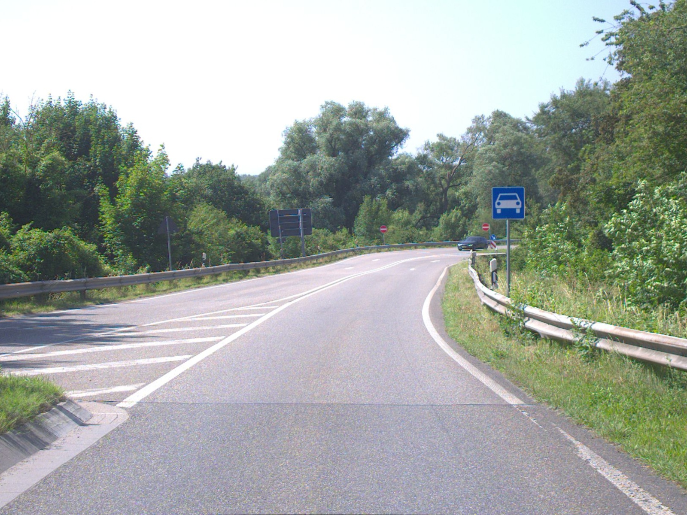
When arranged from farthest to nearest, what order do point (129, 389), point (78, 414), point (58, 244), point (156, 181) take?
point (156, 181) → point (58, 244) → point (129, 389) → point (78, 414)

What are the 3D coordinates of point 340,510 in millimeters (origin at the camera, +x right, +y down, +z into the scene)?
(-16, 1415, 8283)

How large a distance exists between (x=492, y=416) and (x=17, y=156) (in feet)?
200

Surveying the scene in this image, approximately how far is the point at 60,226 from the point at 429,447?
5199 cm

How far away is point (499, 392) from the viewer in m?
15.0

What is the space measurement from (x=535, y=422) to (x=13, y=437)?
454 cm

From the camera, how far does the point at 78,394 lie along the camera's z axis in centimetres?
1407

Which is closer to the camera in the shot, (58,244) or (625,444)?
(625,444)

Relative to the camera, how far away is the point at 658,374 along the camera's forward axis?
15579mm

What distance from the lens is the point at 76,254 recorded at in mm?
52925

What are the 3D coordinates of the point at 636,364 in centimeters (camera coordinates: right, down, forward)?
(316, 115, 1597)

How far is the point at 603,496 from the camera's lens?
348 inches

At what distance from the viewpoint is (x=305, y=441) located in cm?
1106

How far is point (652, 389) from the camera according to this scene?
46.8ft

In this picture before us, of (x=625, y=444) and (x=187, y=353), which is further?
(x=187, y=353)

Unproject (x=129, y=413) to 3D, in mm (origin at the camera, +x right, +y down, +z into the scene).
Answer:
(-1840, 1338, 12651)

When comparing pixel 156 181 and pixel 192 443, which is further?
pixel 156 181

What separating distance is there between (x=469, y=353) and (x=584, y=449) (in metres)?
9.75

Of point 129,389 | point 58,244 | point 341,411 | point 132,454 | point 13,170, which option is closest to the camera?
point 132,454

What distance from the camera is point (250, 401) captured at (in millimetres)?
13722

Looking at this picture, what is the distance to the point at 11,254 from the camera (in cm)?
4983

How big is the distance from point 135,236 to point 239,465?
2301 inches

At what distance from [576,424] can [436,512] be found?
4264mm
